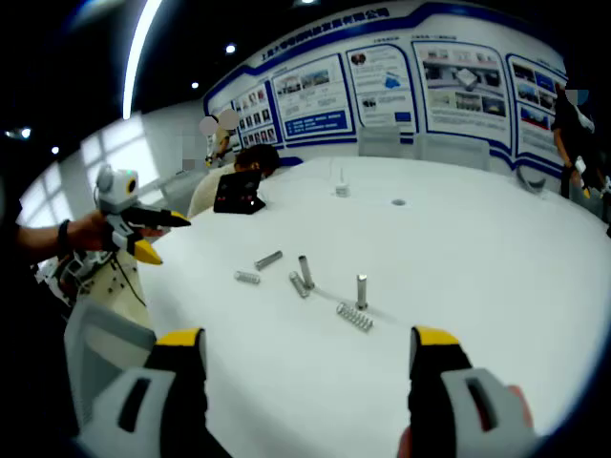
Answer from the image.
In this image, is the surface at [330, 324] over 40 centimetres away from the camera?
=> no
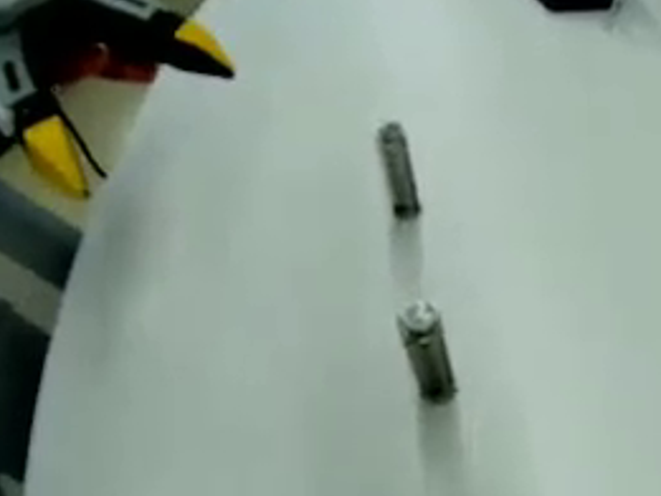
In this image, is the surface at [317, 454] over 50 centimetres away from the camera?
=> no
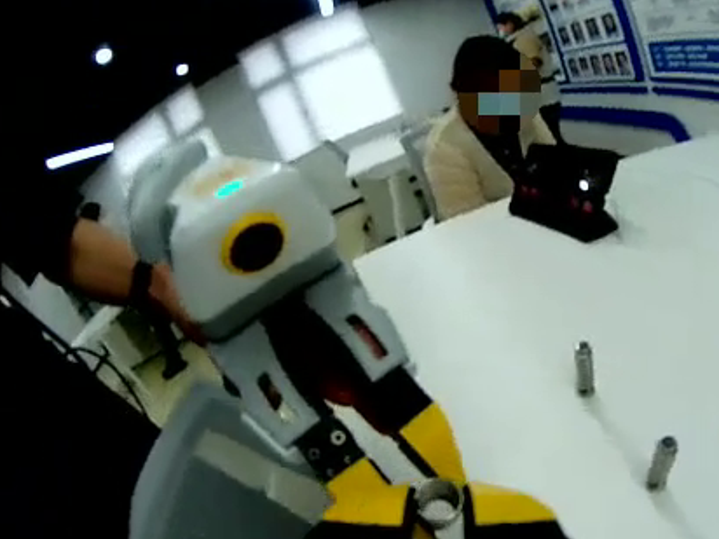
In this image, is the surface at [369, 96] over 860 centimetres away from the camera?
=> no
